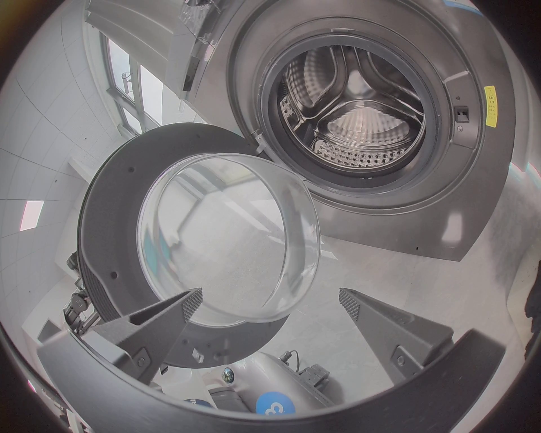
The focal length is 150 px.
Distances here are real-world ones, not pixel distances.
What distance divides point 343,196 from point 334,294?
1.198ft

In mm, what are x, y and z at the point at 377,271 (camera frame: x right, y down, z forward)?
(376, 193, 425)

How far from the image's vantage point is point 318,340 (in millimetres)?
408

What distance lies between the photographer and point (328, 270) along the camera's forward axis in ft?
1.818

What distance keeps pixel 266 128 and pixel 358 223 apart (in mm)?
378

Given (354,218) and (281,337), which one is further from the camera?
(281,337)

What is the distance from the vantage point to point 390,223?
0.323 meters

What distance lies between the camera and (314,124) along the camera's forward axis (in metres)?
0.506

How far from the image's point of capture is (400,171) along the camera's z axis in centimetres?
21.8

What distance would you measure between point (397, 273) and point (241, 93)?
2.168 feet

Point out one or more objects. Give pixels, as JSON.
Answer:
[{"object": "open door", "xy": [113, 237]}]

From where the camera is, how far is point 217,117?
32.4 cm

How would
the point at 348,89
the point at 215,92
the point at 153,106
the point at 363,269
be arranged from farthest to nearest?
the point at 153,106 → the point at 363,269 → the point at 348,89 → the point at 215,92

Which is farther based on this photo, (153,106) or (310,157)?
(153,106)

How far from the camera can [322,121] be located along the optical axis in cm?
48.8

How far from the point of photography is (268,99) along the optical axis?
0.224 m

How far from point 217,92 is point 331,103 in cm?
37.7

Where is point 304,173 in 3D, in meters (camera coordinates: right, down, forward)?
(0.090, -0.113, 0.373)
